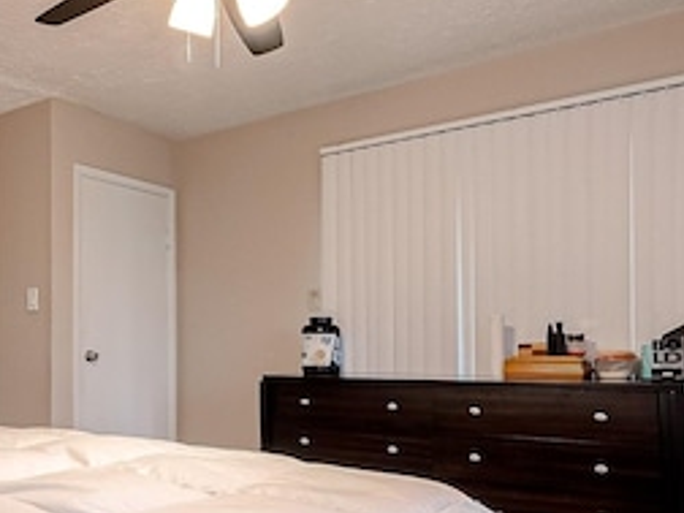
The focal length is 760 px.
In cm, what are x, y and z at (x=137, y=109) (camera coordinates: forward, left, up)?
(415, 114, 80)

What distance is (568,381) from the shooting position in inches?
123

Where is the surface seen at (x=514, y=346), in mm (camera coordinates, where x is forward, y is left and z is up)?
(3625, -721, -417)

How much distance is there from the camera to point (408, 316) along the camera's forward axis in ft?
12.7

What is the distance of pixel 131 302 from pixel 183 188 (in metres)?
0.84

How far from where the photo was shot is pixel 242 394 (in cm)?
433

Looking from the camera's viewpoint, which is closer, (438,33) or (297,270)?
(438,33)

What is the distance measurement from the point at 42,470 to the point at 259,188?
3.10m

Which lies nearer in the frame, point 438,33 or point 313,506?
point 313,506

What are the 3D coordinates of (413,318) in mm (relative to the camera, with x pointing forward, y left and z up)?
(3859, -311, -318)

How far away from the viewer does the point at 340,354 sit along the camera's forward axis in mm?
3938

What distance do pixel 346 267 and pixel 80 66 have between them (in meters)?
1.66

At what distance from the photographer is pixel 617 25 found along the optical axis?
3.62 metres

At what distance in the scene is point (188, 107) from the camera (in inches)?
164

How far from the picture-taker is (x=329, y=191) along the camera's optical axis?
164 inches

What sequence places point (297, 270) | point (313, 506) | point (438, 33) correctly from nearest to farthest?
1. point (313, 506)
2. point (438, 33)
3. point (297, 270)

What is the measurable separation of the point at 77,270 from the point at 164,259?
29.8 inches

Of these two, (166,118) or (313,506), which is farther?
(166,118)

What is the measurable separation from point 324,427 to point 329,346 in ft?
1.56

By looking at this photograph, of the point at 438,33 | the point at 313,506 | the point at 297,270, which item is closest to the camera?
the point at 313,506

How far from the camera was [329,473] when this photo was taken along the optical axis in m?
1.56

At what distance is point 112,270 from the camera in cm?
415

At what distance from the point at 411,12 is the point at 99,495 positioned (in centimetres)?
258
